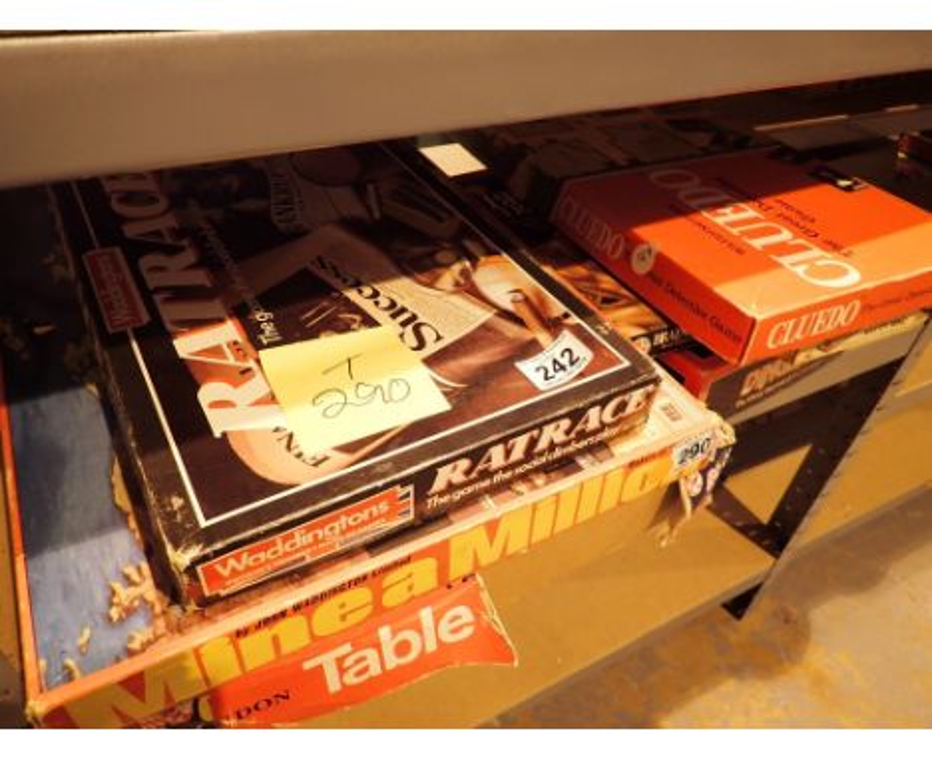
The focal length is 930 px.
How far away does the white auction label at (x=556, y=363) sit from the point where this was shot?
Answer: It's 0.481 m away.
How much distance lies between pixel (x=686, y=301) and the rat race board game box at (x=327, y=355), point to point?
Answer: roughly 0.214 m
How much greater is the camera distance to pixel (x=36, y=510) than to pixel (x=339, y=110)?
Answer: 0.203 m.
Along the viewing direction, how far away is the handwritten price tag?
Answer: Approximately 0.458 m.
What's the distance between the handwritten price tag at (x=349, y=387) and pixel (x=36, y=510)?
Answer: roughly 0.200 m
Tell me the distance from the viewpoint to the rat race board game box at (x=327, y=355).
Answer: 0.471 m or so.
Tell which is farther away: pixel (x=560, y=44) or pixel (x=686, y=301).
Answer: pixel (x=686, y=301)
